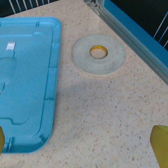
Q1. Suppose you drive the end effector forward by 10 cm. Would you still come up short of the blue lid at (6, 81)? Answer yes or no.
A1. Yes

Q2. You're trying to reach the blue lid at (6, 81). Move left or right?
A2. Left

